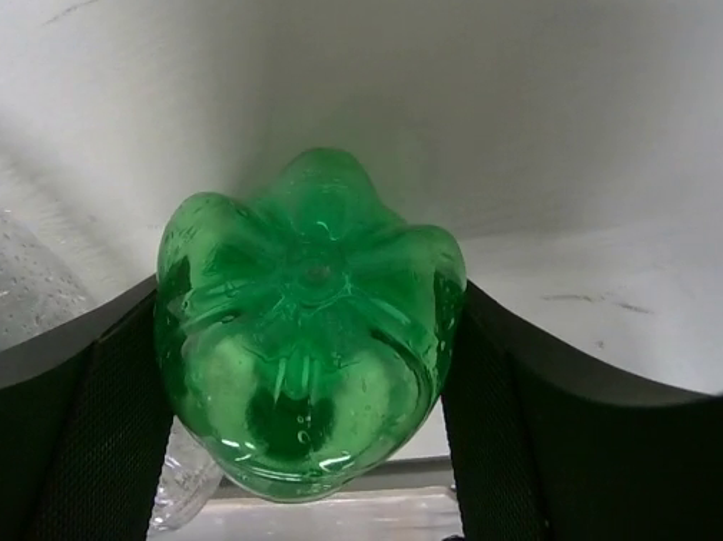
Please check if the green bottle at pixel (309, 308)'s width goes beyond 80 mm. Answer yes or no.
no
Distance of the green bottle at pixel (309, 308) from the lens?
About 9.9 cm from the camera.
